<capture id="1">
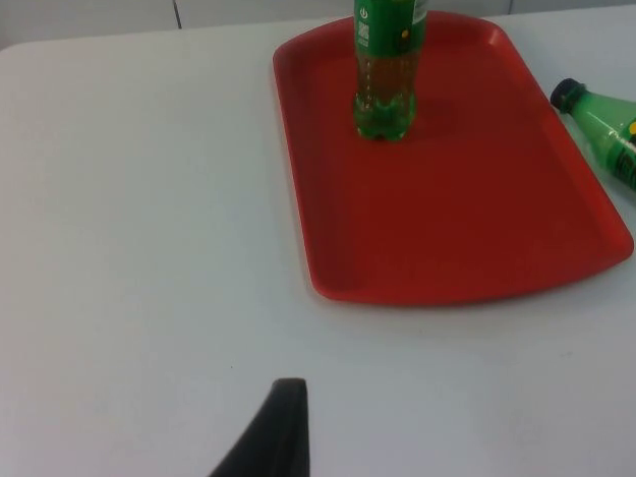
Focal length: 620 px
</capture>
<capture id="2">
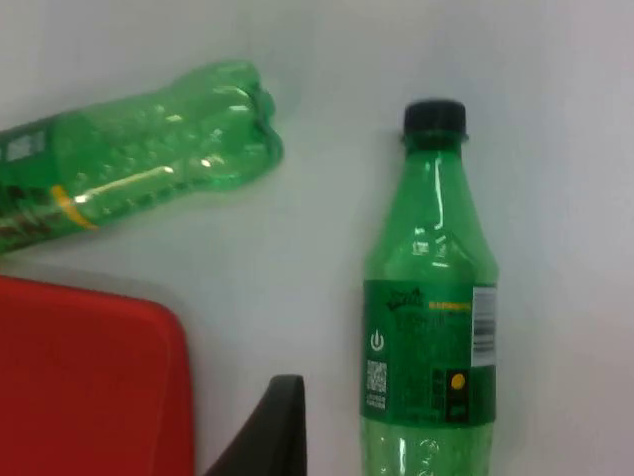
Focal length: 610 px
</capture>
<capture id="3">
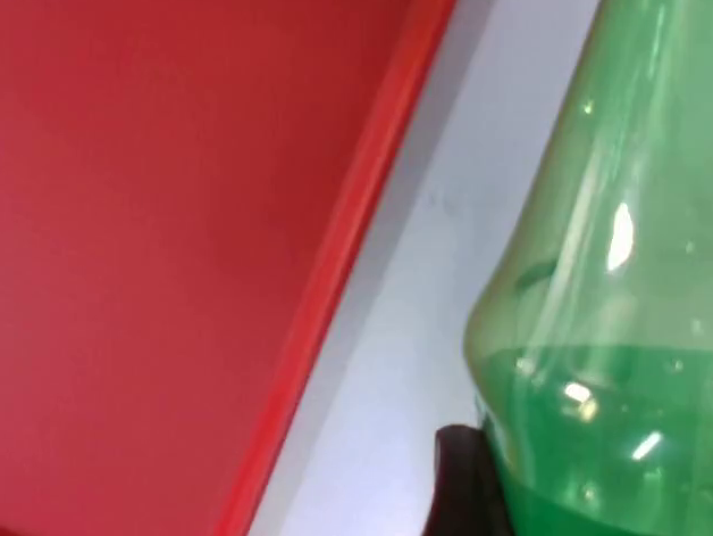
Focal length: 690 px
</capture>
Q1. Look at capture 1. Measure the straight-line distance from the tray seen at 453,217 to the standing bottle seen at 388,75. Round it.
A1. The distance is about 13 centimeters.

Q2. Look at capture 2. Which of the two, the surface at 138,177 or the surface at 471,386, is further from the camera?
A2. It would be the surface at 138,177.

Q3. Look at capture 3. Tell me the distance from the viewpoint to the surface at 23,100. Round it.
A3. 22 centimeters, roughly.

